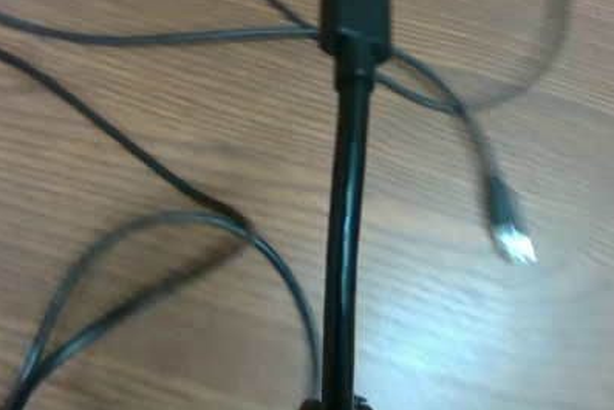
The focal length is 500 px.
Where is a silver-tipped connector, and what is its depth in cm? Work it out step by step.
Location: (509, 235)
Opposite edges: (498, 228), (532, 262)
Span in pixels = √((532 - 498)² + (262 - 228)²) = 48 px
Real span ≈ 2.7 cm
Distance = focal length × real span / span in pixels = 500 × 2.7 / 48 = 28.1 cm
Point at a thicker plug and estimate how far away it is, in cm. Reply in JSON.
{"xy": [354, 6], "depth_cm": 9.6}
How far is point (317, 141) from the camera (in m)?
0.276
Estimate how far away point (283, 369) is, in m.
0.257
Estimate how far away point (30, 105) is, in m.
0.268
